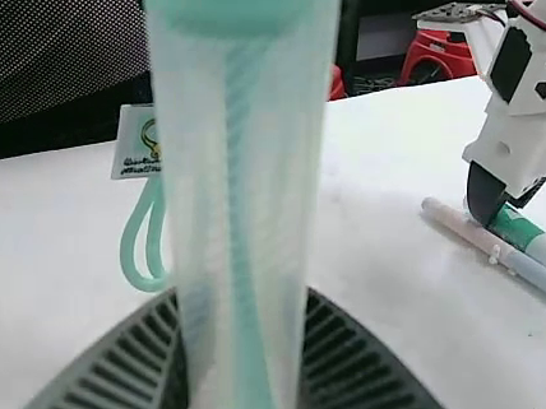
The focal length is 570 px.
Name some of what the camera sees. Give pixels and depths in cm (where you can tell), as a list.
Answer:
- glue stick [526,235]: 32.7 cm
- mint-green see-through pouch [239,122]

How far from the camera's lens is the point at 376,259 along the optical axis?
1.080 feet

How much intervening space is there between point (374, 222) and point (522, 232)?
82 mm

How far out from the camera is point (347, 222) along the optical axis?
0.36 metres

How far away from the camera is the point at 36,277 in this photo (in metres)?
0.34

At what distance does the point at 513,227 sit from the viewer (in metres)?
0.33

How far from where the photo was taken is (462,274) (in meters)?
0.32

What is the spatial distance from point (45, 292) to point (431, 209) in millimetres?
233

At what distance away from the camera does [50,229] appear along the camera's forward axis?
1.229ft

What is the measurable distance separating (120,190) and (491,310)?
0.830ft

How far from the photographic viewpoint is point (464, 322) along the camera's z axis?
0.29 m

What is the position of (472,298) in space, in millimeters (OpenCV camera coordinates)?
(102, 48, 301)

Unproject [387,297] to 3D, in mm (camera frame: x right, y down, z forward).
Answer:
(59, 48, 304)

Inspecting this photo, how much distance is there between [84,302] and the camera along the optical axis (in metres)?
0.32

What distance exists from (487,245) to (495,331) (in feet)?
0.20
